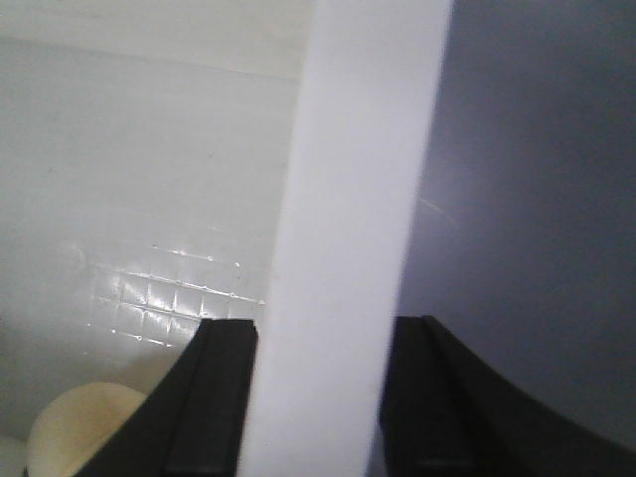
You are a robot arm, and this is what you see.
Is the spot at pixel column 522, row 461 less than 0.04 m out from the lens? Nope
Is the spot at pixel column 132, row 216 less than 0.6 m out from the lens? Yep
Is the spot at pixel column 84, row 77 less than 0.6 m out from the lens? Yep
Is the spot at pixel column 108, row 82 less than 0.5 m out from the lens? Yep
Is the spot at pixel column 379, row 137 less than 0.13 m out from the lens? Yep
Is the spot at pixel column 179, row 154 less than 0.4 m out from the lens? Yep
